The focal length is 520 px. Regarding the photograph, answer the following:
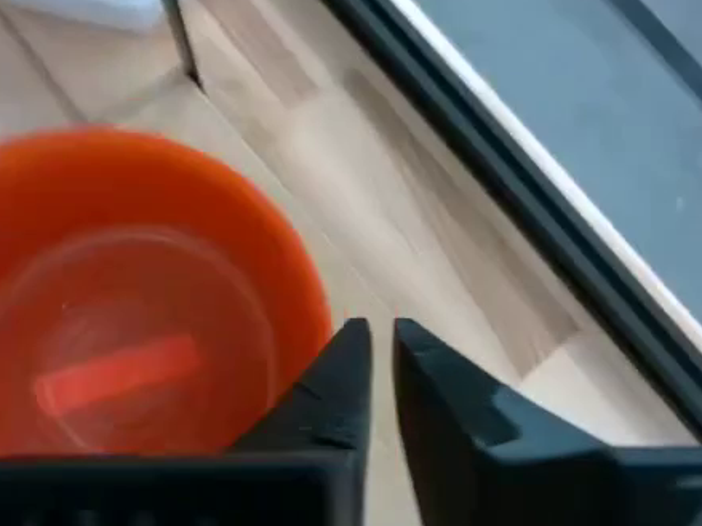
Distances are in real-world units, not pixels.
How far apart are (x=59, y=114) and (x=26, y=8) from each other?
59 mm

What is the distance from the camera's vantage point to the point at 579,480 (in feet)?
0.14

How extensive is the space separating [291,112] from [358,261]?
0.263 feet

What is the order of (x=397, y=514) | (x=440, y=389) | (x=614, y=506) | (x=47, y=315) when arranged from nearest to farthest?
(x=614, y=506)
(x=440, y=389)
(x=47, y=315)
(x=397, y=514)

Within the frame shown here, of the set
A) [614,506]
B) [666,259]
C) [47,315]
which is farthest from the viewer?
[666,259]

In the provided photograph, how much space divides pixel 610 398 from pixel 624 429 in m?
0.01

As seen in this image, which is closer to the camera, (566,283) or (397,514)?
(397,514)

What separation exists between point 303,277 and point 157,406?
6.0 centimetres

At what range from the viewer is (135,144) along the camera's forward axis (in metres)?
0.13

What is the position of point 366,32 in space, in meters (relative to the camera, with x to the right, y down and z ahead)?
(0.008, -0.115, 0.258)

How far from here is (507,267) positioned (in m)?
0.25

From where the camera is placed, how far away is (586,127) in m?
1.21

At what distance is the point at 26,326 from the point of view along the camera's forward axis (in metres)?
0.14

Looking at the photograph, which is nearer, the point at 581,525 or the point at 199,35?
the point at 581,525

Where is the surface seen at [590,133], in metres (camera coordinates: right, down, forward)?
(0.556, -0.300, 1.210)

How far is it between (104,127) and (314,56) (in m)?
0.11

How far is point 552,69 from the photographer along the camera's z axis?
1235 mm

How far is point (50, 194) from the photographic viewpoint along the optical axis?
13.3 cm

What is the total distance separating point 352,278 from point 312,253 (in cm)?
2.2

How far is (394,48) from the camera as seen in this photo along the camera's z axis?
252mm

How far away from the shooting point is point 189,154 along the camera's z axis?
0.429 ft

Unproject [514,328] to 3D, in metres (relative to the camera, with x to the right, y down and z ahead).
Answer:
(0.075, 0.030, 0.241)

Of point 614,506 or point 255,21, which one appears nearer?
point 614,506
